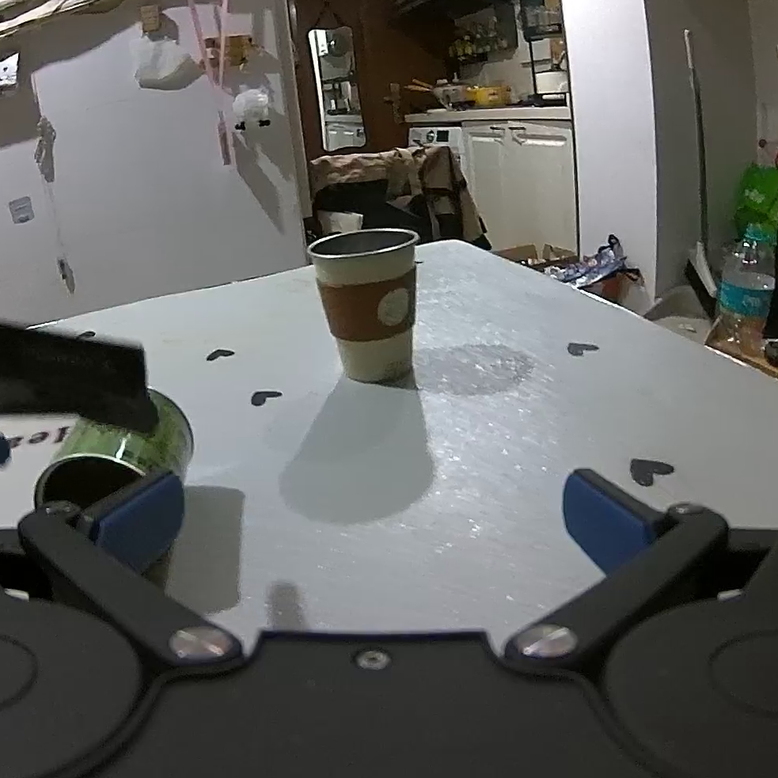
Operator: Which direction, left or right in the image, do you nudge the green cup at 121,464 to move it nearer the sleeved paper cup at 370,314?
A. right
B. left
Robot: A. right
Operator: If I drag the sleeved paper cup at 370,314 straight toward the green cup at 121,464, which way does it move in the image, left or right?
A. right
B. left
Robot: B. left
Operator: Towing the sleeved paper cup at 370,314 and the green cup at 121,464 away from the lens together, is the green cup at 121,464 the trailing one?
A. yes
B. no
Robot: A. yes
Operator: Is it false that the green cup at 121,464 is closer to the camera than the sleeved paper cup at 370,314?
A. yes
B. no
Robot: B. no
